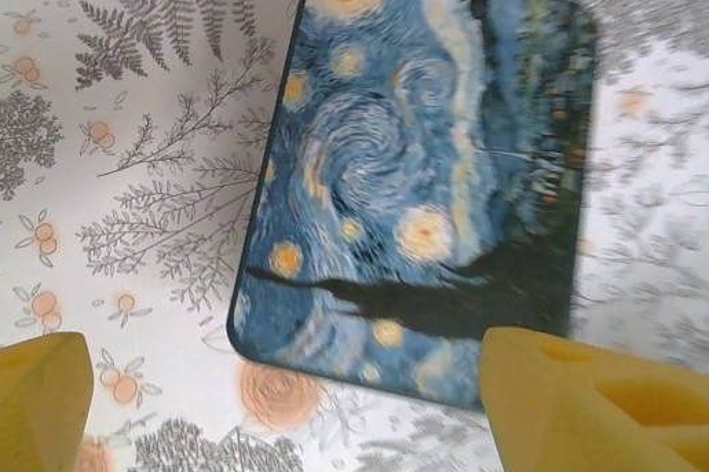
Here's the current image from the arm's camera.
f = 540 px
The forward offset of the night-sky box at column 424, row 185 from the gripper's fingertips along the gripper's axis is 11.7 centimeters.
The night-sky box at column 424, row 185 lies to the gripper's right.
